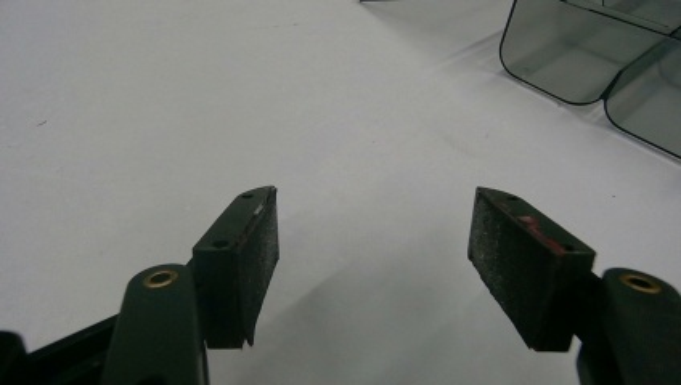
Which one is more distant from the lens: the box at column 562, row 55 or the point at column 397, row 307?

the box at column 562, row 55

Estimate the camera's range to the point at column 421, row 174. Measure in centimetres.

~15.6 cm

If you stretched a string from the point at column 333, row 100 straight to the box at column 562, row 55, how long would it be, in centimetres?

~11.8 cm

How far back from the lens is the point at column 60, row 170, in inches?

~6.2 in

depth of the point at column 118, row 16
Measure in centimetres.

~25.5 cm

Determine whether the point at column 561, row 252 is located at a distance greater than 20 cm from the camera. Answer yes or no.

no

